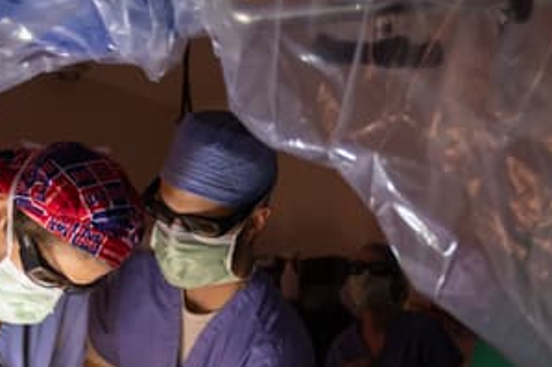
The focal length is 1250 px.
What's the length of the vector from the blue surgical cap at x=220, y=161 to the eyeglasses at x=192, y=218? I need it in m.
0.10 metres

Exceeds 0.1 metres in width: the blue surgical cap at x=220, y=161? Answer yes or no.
yes

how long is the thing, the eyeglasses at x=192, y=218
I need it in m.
0.15 metres

